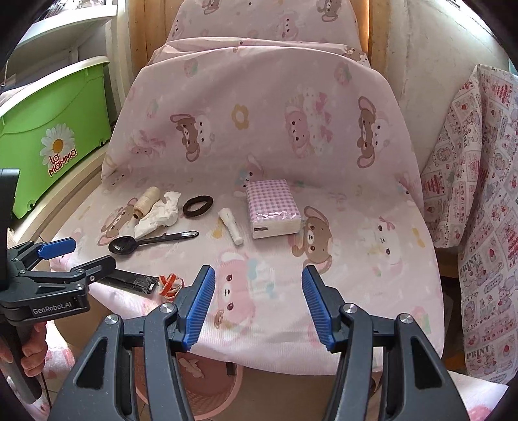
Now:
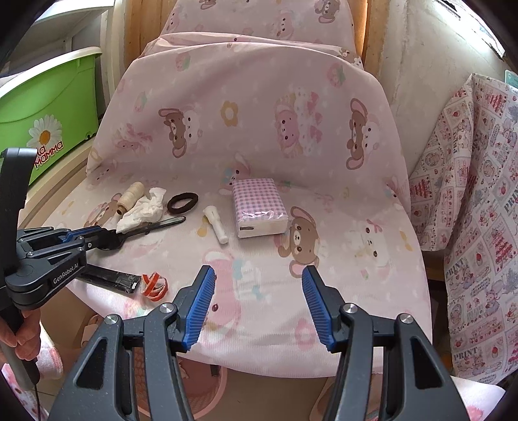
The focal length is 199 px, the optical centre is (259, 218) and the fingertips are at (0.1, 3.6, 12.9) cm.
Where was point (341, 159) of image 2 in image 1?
[352, 157]
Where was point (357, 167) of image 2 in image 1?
[368, 165]
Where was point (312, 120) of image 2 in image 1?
[322, 120]
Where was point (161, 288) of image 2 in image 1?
[178, 288]
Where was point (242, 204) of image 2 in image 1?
[255, 206]
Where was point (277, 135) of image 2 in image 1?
[288, 136]
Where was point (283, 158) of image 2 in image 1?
[296, 158]
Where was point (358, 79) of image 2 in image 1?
[365, 77]
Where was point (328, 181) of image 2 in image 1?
[340, 179]
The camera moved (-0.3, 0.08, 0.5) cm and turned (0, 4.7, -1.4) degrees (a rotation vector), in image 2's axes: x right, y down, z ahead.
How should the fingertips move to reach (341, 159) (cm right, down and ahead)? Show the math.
Match in image 1: (352, 157)
Lens distortion: too large to triangulate
Depth by eye ≈ 24.8 cm
Right of the camera ≈ 11.2 cm
Down from the camera ≈ -8.1 cm
From the fingertips = (right, down, depth) − fingertips = (11.2, -8.1, 24.8) − (0.1, 3.6, 12.9) = (11.1, -11.7, 11.9) cm
Between the fingers? no
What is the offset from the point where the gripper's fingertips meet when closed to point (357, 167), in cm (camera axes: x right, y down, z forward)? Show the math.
Match in image 1: (368, 165)
Lens distortion: too large to triangulate
Depth by eye ≈ 25.0 cm
Right of the camera ≈ 13.9 cm
Down from the camera ≈ -7.1 cm
From the fingertips = (right, down, depth) − fingertips = (13.9, -7.1, 25.0) − (0.1, 3.6, 12.9) = (13.8, -10.7, 12.1) cm
Between the fingers? no
